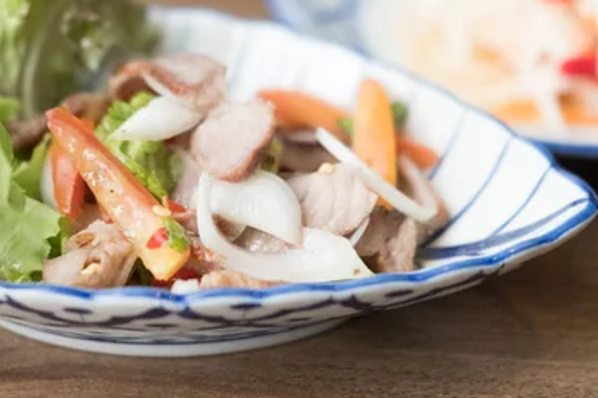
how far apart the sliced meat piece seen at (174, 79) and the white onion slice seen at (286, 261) 88 millimetres
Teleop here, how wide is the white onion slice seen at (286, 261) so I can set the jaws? 19 millimetres
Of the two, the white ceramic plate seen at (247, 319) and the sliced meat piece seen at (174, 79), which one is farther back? The sliced meat piece
